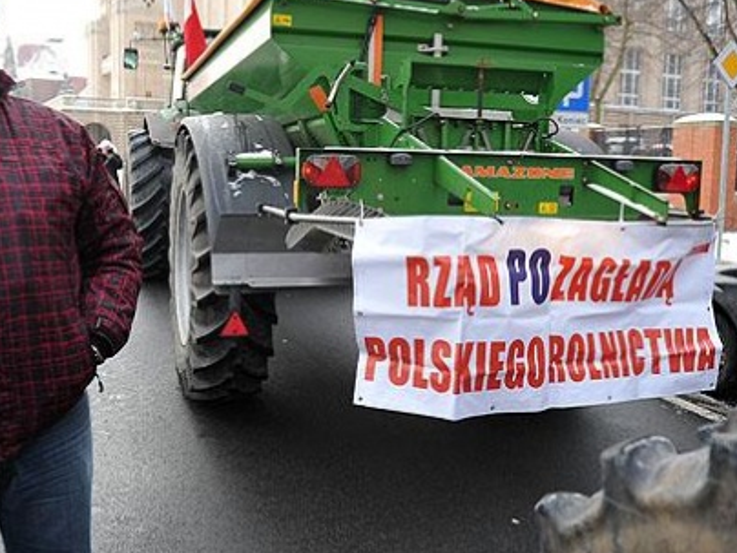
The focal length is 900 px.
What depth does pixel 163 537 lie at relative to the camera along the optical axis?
3726 millimetres

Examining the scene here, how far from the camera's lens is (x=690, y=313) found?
3751 millimetres

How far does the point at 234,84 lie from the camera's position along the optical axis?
19.0 ft

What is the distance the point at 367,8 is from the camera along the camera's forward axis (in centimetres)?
473

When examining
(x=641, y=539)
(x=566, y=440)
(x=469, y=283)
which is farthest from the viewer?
(x=566, y=440)

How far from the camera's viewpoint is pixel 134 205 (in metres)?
7.86

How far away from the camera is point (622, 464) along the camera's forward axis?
4.57 feet

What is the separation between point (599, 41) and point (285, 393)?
2.84m

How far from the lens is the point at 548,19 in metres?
5.14

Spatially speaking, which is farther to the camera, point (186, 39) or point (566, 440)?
point (186, 39)

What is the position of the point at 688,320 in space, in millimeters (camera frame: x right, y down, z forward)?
(1304, 177, 3748)

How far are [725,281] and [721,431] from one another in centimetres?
473

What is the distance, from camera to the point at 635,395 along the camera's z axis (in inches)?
143

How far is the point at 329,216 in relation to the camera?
3.83 m

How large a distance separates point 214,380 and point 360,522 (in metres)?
1.40

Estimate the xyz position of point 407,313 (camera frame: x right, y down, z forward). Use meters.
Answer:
(0.14, 0.13, 3.27)

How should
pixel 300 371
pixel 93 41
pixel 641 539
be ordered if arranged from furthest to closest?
1. pixel 93 41
2. pixel 300 371
3. pixel 641 539

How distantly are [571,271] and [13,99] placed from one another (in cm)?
210

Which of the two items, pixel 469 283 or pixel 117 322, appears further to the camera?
pixel 469 283

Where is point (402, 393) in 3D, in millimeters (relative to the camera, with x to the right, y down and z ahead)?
(122, 426, 3324)

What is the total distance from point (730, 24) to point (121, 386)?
19.8m

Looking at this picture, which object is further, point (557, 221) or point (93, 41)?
point (93, 41)

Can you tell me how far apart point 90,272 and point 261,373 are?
2.72 meters
